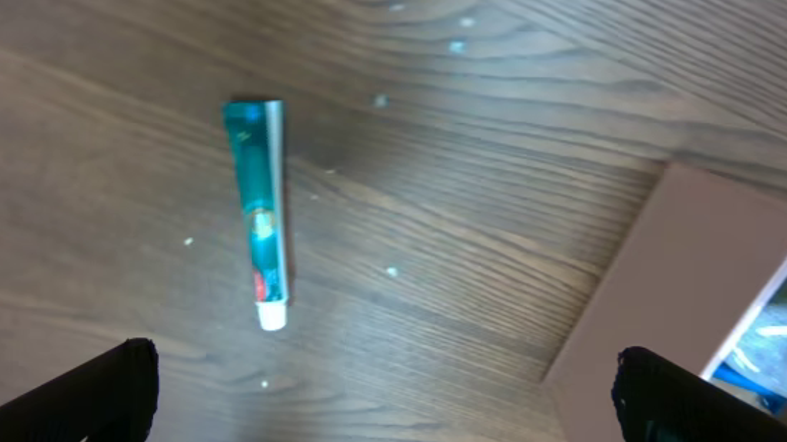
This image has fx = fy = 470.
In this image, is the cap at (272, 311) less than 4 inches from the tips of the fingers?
No.
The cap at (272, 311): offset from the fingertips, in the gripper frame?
3.1 inches to the left, 5.2 inches down, 6.9 inches forward.
